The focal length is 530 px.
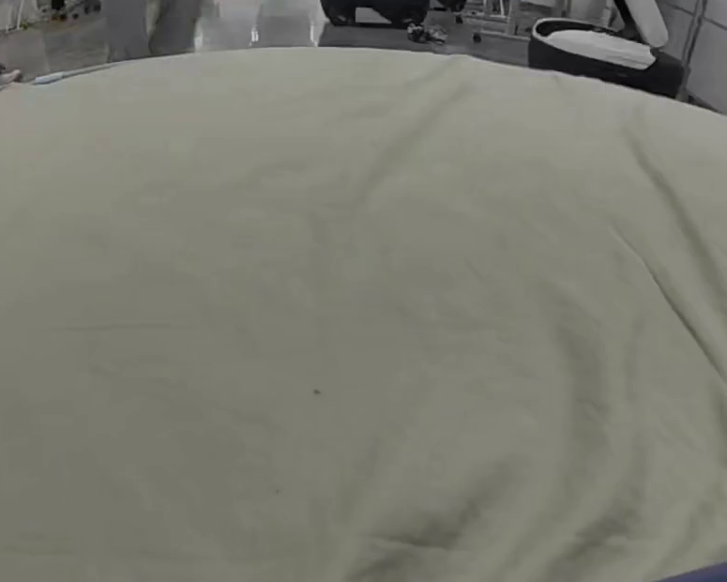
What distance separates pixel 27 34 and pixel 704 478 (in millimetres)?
6769

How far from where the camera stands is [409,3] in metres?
3.298

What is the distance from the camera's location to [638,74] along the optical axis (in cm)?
213.8

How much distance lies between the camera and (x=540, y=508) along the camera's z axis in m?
0.172

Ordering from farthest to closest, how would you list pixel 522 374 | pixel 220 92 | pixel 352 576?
pixel 220 92, pixel 522 374, pixel 352 576

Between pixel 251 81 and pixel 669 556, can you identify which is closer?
pixel 669 556

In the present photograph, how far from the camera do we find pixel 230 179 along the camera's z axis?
37.5cm

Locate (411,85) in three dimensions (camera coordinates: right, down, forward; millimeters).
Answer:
(54, -240, 600)

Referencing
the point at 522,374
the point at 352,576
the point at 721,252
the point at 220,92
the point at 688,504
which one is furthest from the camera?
the point at 220,92

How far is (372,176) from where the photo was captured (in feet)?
1.263

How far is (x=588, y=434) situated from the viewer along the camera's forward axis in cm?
20.2

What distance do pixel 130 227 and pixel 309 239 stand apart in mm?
116

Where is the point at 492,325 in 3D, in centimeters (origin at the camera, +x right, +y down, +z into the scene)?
(6.2, 1.5, 25.4)

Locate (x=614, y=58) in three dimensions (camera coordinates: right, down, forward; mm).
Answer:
(1086, -1096, 2127)

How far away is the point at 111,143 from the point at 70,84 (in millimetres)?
337

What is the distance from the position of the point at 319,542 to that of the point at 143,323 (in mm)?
144

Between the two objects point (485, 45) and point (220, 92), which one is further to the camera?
point (485, 45)

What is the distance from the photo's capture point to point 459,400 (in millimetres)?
213

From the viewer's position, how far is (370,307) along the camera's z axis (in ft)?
0.850

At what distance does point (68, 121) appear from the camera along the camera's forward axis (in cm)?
52.3

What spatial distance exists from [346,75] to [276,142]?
239mm

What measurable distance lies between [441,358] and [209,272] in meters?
0.131

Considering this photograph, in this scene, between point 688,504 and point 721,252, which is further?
point 721,252
